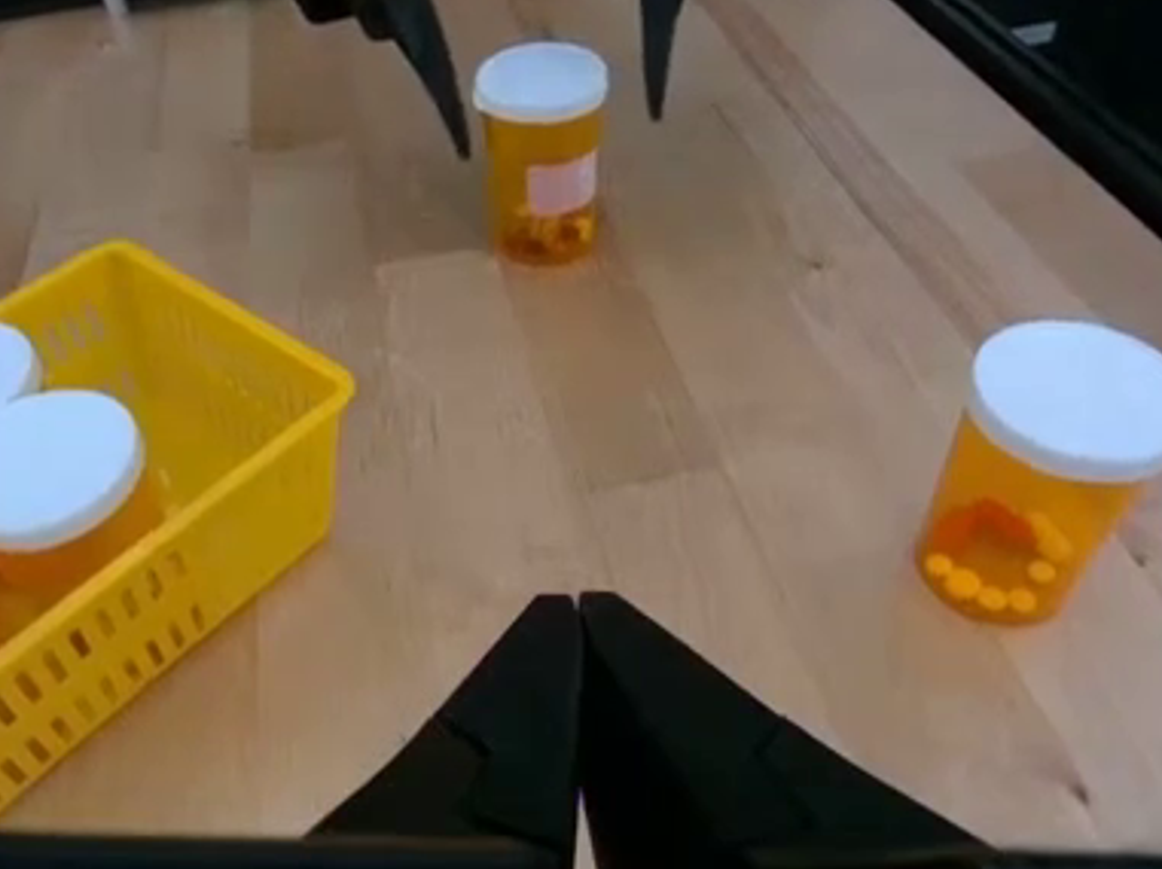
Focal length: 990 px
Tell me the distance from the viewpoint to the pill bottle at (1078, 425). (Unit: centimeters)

20.5 centimeters

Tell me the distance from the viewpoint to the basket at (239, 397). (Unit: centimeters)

28.8 centimeters

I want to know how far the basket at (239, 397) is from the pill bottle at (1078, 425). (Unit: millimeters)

210 millimeters

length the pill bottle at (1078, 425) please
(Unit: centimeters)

7.5 centimeters

